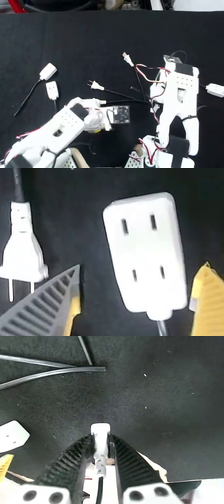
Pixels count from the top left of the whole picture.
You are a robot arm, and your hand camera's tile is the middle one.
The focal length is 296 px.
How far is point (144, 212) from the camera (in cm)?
12.9
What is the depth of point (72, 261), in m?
0.165
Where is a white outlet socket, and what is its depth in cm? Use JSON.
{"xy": [147, 251], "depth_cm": 13.3}
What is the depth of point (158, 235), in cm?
13.0
